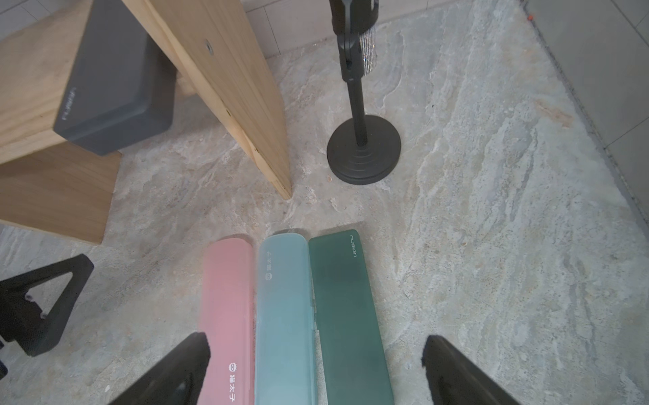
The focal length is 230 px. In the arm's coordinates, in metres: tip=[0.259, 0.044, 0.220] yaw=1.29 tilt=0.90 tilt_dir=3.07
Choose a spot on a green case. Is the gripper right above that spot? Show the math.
Green case: pixel (357, 378)
Going straight down, the gripper lands at: (357, 328)
Gap right in the picture: about -0.003 m
Gap up in the picture: about -0.047 m
Picture right, in the arm's axes = (cos(yaw), sin(yaw)) = (cos(1.29), sin(1.29)) = (0.277, 0.961)
Picture up, in the arm's axes = (-sin(yaw), cos(yaw)) = (-0.961, 0.277)
Move = gap right * picture right + gap up * picture up = -0.003 * (0.277, 0.961) + (-0.047) * (-0.961, 0.277) = (0.044, -0.016) m
New position = tip + move = (0.259, 0.044) + (0.044, -0.016) = (0.303, 0.028) m
Distance to move = sqrt(0.044^2 + (-0.016)^2) = 0.047 m
Lined up (within 0.02 m)? 0.047 >= 0.02, so no
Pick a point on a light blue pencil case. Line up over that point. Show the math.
Light blue pencil case: pixel (285, 342)
Going straight down, the gripper lands at: (357, 328)
Gap right in the picture: about -0.092 m
Gap up in the picture: about -0.016 m
Picture right, in the arm's axes = (cos(yaw), sin(yaw)) = (cos(1.29), sin(1.29)) = (0.277, 0.961)
Picture up, in the arm's axes = (-sin(yaw), cos(yaw)) = (-0.961, 0.277)
Move = gap right * picture right + gap up * picture up = -0.092 * (0.277, 0.961) + (-0.016) * (-0.961, 0.277) = (-0.010, -0.093) m
New position = tip + move = (0.259, 0.044) + (-0.010, -0.093) = (0.249, -0.049) m
Distance to move = sqrt((-0.010)^2 + (-0.093)^2) = 0.094 m
Lined up to begin with (within 0.02 m)? 0.094 >= 0.02, so no
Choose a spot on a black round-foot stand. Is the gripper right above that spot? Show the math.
Black round-foot stand: pixel (361, 165)
Going straight down, the gripper lands at: (357, 328)
Gap right in the picture: about 0.020 m
Gap up in the picture: about 0.207 m
Picture right, in the arm's axes = (cos(yaw), sin(yaw)) = (cos(1.29), sin(1.29)) = (0.277, 0.961)
Picture up, in the arm's axes = (-sin(yaw), cos(yaw)) = (-0.961, 0.277)
Move = gap right * picture right + gap up * picture up = 0.020 * (0.277, 0.961) + 0.207 * (-0.961, 0.277) = (-0.193, 0.077) m
New position = tip + move = (0.259, 0.044) + (-0.193, 0.077) = (0.066, 0.121) m
Distance to move = sqrt((-0.193)^2 + 0.077^2) = 0.208 m
Lined up (within 0.02 m)? 0.208 >= 0.02, so no
